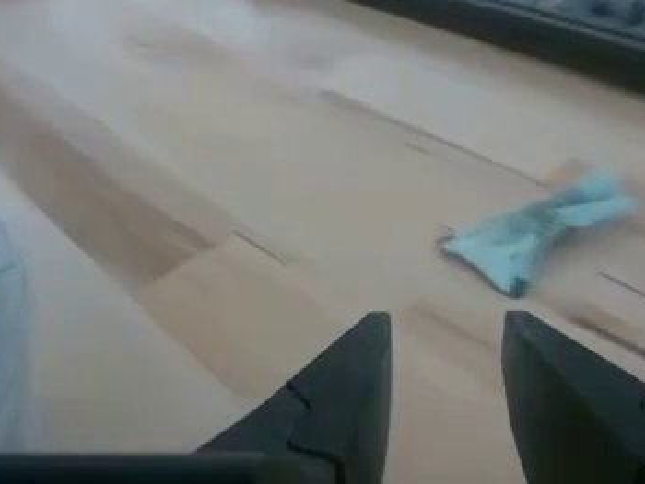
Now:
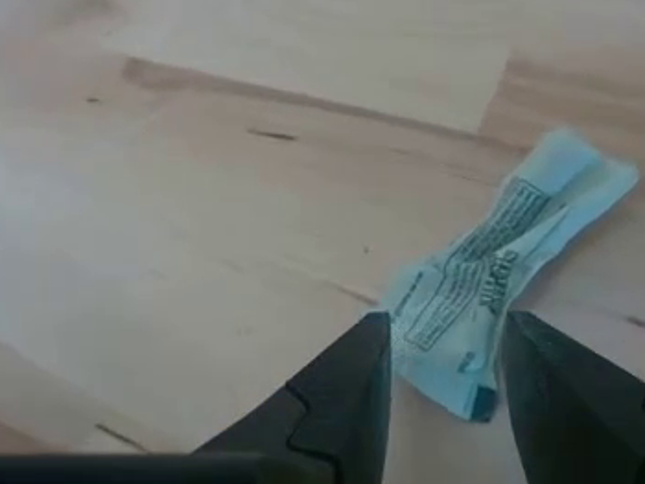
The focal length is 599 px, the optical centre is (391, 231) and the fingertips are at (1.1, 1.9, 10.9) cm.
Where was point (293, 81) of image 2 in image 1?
[433, 129]
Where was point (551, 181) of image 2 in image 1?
[589, 188]
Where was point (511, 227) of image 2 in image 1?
[560, 203]
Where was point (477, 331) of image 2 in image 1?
[525, 246]
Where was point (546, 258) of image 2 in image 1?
[577, 223]
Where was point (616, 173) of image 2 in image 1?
[625, 198]
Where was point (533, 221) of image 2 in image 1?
[574, 203]
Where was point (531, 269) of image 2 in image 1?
[567, 224]
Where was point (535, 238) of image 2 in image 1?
[573, 210]
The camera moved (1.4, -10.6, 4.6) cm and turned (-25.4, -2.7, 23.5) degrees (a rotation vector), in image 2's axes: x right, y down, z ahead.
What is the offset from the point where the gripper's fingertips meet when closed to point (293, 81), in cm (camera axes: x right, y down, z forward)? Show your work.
Same point in image 1: (433, 129)
Lens distortion: small
Corrected for the turn = (433, 129) rotated by (25.4, 2.7, -23.5) degrees = (357, -199)
Disparity in y = -199 - 81 = -280 px
Pixels from centre = -199 - 231 = -430 px
Depth = (focal length * move down - pixels from centre * move ahead) / disparity = (599 * (-10.6) - (-430) * 4.6) / (-280) = (-6349.4 - (-1978)) / (-280) = -4371.4 / (-280) = 15.6 cm
Right of the camera = (x - centre x) * depth / focal length = (293 - 391) * 15.6 / 599 = -2.6 cm
Down from the camera = (y - centre y) * depth / focal length = (81 - 231) * 15.6 / 599 = -3.9 cm
Offset = (right, down, depth) - fingertips = (-2.6, -3.9, 15.6) - (1.1, 1.9, 10.9) = (-3.7, -5.8, 4.7) cm
Between the fingers? no
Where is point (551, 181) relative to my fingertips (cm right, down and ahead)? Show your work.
Same point in image 1: (589, 188)
Lens distortion: small
Corrected for the turn = (589, 188) rotated by (25.4, 2.7, -23.5) degrees = (558, -208)
Disparity in y = -208 - 181 = -389 px
Pixels from centre = -208 - 231 = -439 px
Depth = (focal length * move down - pixels from centre * move ahead) / disparity = (599 * (-10.6) - (-439) * 4.6) / (-389) = (-6349.4 - (-2019.4)) / (-389) = -4330 / (-389) = 11.1 cm
Right of the camera = (x - centre x) * depth / focal length = (551 - 391) * 11.1 / 599 = 3.0 cm
Down from the camera = (y - centre y) * depth / focal length = (181 - 231) * 11.1 / 599 = -0.9 cm
Offset = (right, down, depth) - fingertips = (3.0, -0.9, 11.1) - (1.1, 1.9, 10.9) = (1.9, -2.8, 0.2) cm
Between the fingers? no
